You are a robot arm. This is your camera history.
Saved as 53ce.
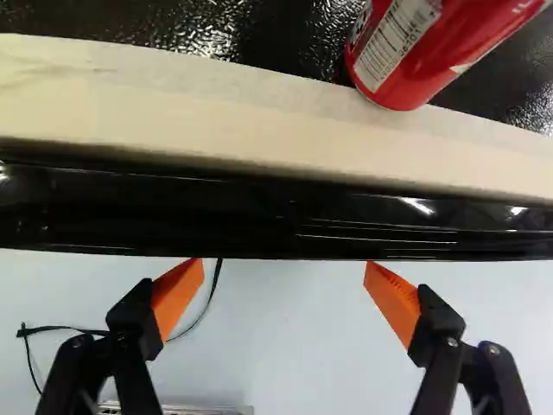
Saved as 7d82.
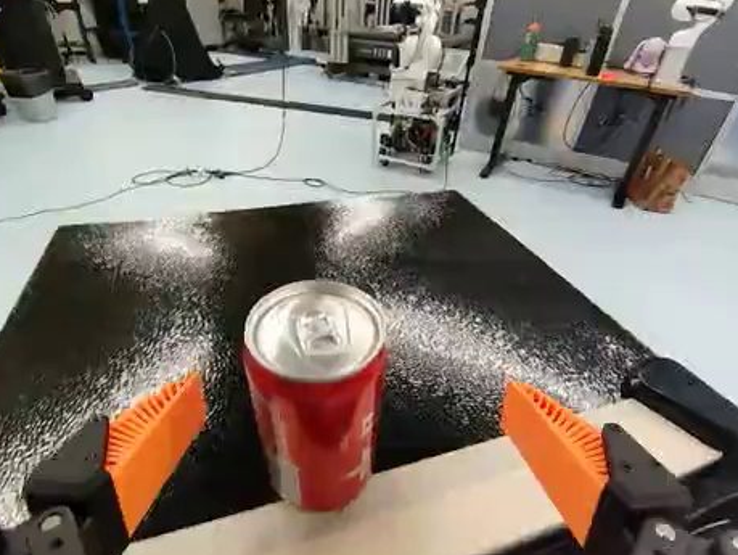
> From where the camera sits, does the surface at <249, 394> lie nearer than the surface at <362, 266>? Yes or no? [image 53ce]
yes
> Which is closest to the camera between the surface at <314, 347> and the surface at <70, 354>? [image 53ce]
the surface at <70, 354>
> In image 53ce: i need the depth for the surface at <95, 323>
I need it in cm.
71 centimeters
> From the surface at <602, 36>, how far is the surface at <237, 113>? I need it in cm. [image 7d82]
313 centimeters
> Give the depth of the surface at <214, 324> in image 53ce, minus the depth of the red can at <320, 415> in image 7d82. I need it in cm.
66 centimeters
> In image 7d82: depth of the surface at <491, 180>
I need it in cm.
291 centimeters
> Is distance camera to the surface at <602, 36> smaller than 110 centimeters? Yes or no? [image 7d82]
no
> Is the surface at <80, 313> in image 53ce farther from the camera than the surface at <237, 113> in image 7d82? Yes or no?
no
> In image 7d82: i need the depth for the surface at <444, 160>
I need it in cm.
309 centimeters
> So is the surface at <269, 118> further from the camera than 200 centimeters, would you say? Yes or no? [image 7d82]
yes
